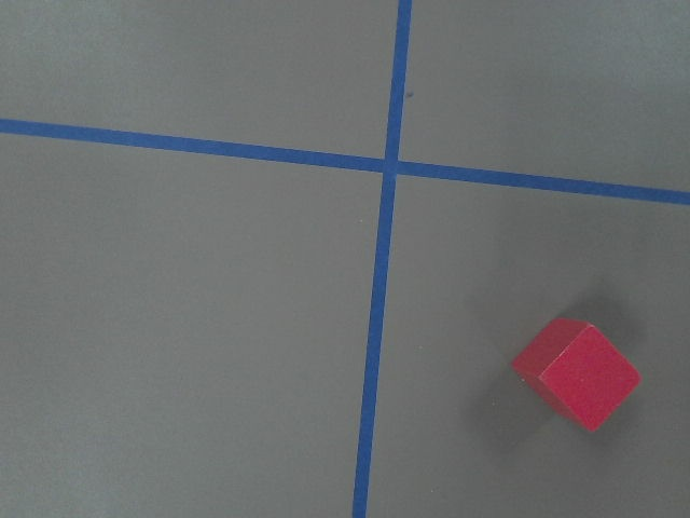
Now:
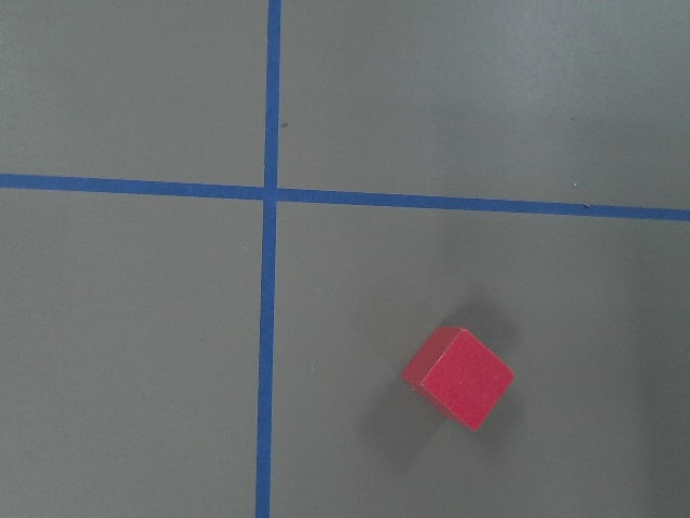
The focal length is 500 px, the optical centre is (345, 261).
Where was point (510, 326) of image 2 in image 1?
[635, 324]
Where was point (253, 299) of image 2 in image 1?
[366, 273]
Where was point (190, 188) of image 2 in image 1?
[311, 156]
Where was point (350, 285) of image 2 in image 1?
[466, 267]
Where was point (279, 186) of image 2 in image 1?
[400, 158]
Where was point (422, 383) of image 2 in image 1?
[540, 377]
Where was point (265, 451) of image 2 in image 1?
[368, 425]
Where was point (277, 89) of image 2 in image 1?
[405, 56]
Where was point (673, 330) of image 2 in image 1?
out of view
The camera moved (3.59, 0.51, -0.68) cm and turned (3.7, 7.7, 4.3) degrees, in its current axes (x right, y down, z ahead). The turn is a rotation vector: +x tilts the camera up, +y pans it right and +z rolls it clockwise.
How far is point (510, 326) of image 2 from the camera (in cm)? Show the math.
Same point in image 1: (635, 324)
Lens distortion: small
Corrected for the turn = (635, 324) rotated by (-3.7, -7.7, -4.3) degrees = (558, 334)
Disparity in x = 558 - 510 = 48 px
Pixels from centre = 558 - 345 = 213 px
Depth = (focal length * move right - pixels from centre * move ahead) / disparity = (500 * 3.59 - 213 * (-0.68)) / 48 = (1795 - (-144.84)) / 48 = 1939.84 / 48 = 40.4 cm
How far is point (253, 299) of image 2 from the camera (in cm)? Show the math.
Same point in image 1: (366, 273)
Lens distortion: small
Corrected for the turn = (366, 273) rotated by (-3.7, -7.7, -4.3) degrees = (301, 306)
Disparity in x = 301 - 253 = 48 px
Pixels from centre = 301 - 345 = -44 px
Depth = (focal length * move right - pixels from centre * move ahead) / disparity = (500 * 3.59 - (-44) * (-0.68)) / 48 = (1795 - 29.92) / 48 = 1765.08 / 48 = 36.8 cm
